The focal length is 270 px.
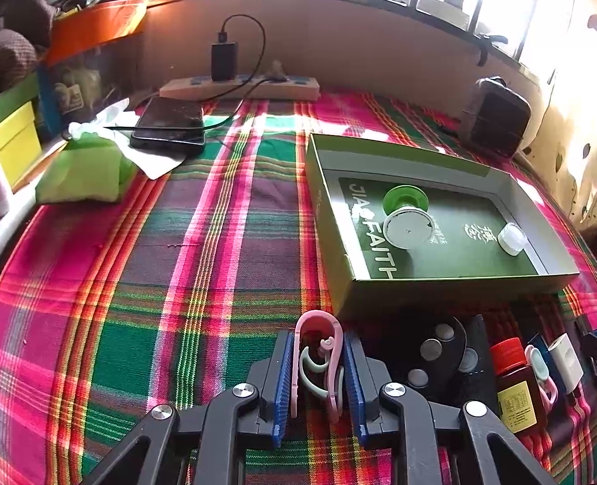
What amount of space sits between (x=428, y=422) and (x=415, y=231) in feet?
0.42

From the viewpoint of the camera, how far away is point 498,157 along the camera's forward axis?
1.151ft

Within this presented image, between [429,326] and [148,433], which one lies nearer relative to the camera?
[148,433]

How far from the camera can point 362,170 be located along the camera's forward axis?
0.23 metres

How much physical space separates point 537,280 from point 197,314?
0.22m

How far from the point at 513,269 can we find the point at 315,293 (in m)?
0.18

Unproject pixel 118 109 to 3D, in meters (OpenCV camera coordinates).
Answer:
(-0.192, -0.146, 0.215)

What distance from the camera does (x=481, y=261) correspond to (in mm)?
180

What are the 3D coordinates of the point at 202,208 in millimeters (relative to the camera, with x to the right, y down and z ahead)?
(-70, -26, 189)

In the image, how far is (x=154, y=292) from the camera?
0.449 feet

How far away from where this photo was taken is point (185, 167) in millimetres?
222

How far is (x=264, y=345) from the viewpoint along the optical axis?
0.12 metres

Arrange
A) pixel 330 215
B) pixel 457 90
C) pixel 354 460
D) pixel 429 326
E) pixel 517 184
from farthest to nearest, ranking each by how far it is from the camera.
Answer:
pixel 457 90 → pixel 517 184 → pixel 330 215 → pixel 429 326 → pixel 354 460

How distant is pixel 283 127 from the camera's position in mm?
293

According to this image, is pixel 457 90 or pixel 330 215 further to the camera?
pixel 457 90

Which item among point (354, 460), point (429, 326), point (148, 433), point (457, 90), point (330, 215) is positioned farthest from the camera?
point (457, 90)

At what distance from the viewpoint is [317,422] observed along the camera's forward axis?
100mm

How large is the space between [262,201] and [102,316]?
136 millimetres

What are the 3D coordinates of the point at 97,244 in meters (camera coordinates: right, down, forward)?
(-0.146, -0.003, 0.156)

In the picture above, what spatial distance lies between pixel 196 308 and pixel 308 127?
9.62 inches

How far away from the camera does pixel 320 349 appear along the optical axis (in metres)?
0.12

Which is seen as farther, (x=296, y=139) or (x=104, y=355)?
(x=296, y=139)

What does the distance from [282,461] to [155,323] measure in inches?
3.66
